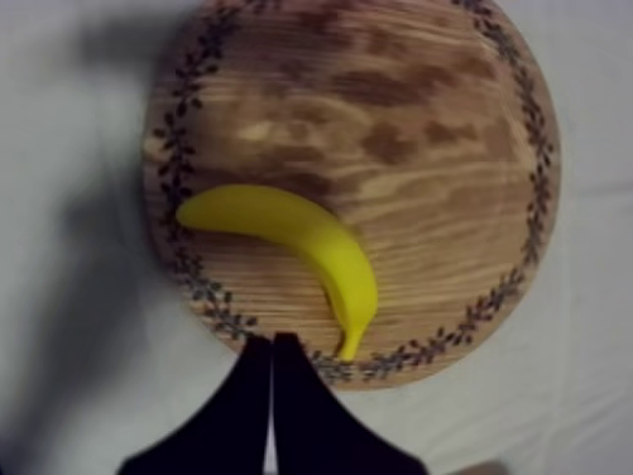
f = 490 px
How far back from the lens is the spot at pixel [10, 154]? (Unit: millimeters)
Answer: 249 mm
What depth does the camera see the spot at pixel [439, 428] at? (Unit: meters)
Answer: 0.37 m
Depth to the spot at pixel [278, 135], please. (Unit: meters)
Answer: 0.29 m
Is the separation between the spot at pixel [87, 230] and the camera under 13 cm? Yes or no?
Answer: no
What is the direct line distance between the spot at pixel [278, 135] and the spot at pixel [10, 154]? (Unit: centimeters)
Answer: 17 cm
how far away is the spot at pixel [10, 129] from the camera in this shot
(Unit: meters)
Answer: 0.25 m
